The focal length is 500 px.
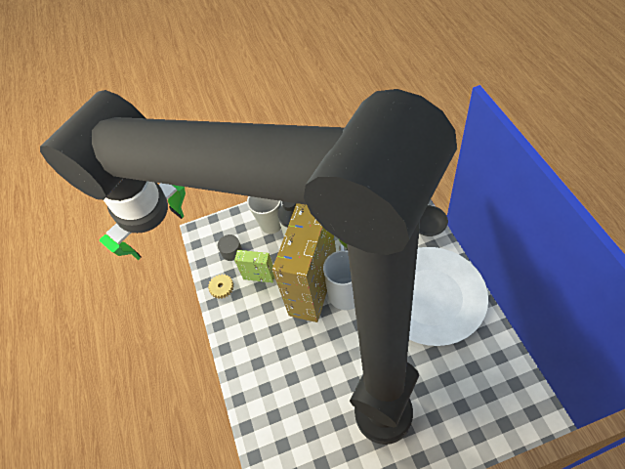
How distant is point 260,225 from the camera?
1.164m

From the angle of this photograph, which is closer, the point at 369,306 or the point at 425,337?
the point at 369,306

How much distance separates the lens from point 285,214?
1.080m

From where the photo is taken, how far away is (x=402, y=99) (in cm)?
34.8

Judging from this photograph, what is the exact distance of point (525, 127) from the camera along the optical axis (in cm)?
252.7

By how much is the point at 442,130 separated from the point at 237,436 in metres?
0.785

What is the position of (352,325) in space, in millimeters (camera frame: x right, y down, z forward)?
(82, 189, 1043)

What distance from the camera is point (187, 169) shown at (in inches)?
17.18

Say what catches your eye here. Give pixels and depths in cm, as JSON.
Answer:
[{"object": "cylinder", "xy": [229, 246], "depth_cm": 114.1}, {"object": "mug", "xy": [339, 275], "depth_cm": 108.5}, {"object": "bowl", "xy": [433, 221], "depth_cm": 115.6}, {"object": "plate", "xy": [445, 298], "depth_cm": 104.9}]

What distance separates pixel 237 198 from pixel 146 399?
3.282 feet

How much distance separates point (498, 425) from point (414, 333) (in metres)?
0.219

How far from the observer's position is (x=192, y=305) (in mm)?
2182

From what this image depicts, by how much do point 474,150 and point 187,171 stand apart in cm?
105.6

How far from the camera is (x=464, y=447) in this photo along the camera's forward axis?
0.896 m

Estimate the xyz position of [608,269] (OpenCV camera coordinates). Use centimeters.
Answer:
(57.1, 6.7, 97.1)

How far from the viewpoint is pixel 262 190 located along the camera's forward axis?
15.76 inches

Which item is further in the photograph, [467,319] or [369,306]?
[467,319]

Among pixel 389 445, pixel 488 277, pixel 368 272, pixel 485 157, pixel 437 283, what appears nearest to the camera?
pixel 368 272
